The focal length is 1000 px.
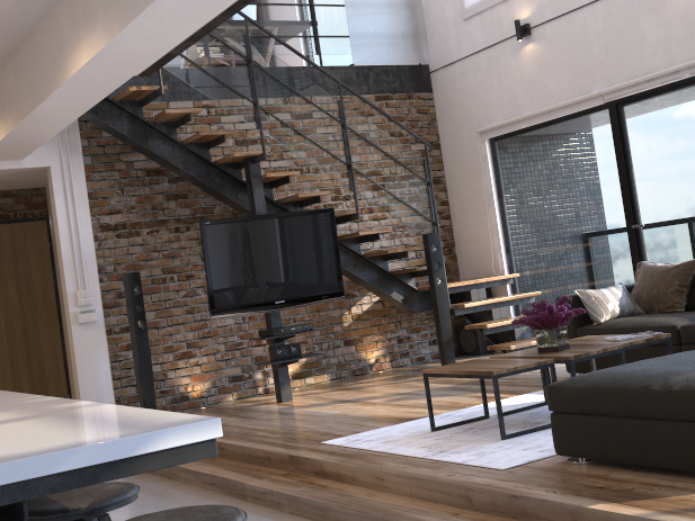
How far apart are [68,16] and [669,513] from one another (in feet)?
12.7

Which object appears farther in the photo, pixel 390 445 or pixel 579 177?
pixel 579 177

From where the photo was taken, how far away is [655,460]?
3895 millimetres

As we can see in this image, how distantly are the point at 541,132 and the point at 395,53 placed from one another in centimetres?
179

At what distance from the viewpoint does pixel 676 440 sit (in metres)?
3.79

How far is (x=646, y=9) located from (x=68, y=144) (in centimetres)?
472

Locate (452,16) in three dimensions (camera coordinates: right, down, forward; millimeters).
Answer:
(1020, -2384, 9707)

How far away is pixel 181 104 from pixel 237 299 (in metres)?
2.00

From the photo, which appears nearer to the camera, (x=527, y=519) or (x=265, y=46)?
(x=527, y=519)

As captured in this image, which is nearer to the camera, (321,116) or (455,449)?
(455,449)

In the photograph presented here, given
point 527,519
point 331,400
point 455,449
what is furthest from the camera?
point 331,400

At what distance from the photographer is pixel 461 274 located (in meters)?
10.1

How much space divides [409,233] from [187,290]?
2395 mm

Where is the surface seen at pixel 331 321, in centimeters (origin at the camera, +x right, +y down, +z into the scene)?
(-15, 56, 928)

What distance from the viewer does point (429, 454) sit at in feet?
16.3

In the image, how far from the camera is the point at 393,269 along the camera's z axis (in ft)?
31.7

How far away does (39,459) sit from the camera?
167 cm

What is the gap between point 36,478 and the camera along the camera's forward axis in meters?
1.68

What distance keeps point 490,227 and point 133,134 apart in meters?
3.56

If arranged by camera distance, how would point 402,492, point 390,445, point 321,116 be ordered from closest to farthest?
1. point 402,492
2. point 390,445
3. point 321,116

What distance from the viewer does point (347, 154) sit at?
27.5 ft

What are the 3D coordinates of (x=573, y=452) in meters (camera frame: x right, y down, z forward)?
(0.96, 0.82, 4.28)

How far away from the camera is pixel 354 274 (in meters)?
8.82
